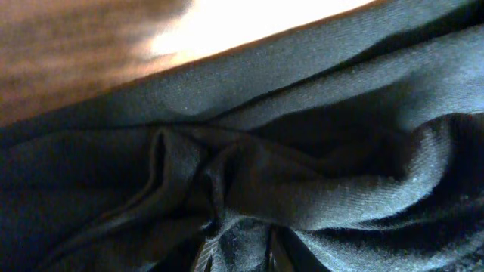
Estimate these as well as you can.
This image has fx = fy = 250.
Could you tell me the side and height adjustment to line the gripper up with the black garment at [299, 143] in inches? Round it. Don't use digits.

One inch right, then one inch up.

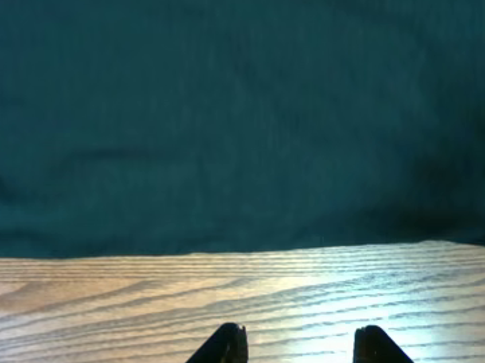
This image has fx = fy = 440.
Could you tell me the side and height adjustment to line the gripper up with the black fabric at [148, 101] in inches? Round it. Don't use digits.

Four inches left, then zero inches up.

